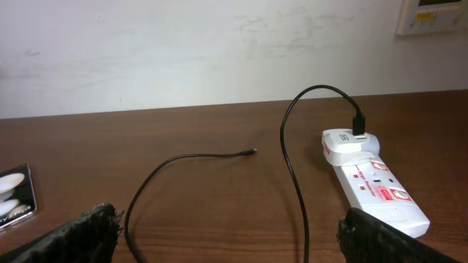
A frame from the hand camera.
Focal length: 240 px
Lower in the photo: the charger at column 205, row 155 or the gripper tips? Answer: The gripper tips.
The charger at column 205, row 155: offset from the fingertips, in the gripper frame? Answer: Left by 5.1 centimetres, down by 15.2 centimetres and forward by 30.6 centimetres.
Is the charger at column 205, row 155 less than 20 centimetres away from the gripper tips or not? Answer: No.
